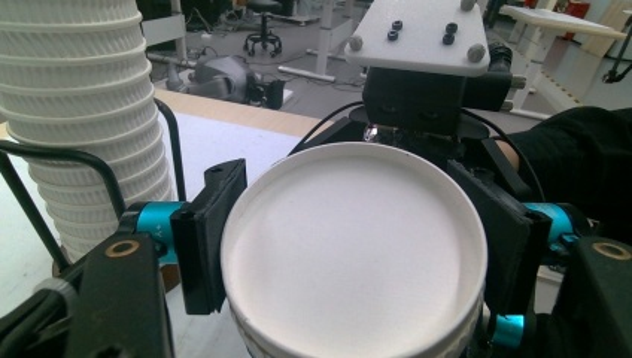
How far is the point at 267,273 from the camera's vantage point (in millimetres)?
76

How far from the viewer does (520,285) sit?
7.3cm

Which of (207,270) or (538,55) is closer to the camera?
(207,270)

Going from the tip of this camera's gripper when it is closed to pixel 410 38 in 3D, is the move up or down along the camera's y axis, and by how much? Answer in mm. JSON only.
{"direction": "up", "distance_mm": 59}

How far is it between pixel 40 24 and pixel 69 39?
1.1 cm

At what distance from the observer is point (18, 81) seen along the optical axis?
0.154 m

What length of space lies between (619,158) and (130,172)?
35.4 cm

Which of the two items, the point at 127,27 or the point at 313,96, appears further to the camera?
the point at 313,96

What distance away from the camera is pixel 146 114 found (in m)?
0.197

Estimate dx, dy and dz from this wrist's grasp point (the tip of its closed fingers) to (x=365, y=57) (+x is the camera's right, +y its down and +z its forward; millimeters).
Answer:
(9, -52, 10)

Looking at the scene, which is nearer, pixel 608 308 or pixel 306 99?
pixel 608 308

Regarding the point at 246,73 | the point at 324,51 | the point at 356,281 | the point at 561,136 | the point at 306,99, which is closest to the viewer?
the point at 356,281

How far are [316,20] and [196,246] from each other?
184.67 inches

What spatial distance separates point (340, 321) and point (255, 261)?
0.081 ft

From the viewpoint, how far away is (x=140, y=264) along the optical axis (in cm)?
6.2

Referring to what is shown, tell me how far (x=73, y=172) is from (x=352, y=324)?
18.7 cm

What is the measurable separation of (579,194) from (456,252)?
0.264m

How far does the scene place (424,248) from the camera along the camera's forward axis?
76mm

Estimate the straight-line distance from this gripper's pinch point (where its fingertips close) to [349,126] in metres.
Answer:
0.066

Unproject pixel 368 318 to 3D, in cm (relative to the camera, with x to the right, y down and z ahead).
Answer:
(1.1, 2.9, 6.7)

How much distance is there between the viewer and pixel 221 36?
3355mm

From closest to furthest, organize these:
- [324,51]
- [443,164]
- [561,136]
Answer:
[443,164] → [561,136] → [324,51]

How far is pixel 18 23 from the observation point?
0.465 feet

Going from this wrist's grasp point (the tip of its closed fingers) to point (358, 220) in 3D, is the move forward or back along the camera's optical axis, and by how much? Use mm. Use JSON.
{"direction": "back", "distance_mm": 29}

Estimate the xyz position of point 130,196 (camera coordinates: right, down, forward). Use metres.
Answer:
(-0.117, 0.012, 0.203)

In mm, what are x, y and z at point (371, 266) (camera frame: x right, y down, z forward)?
(13, 21, 75)

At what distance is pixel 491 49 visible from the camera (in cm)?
14.1
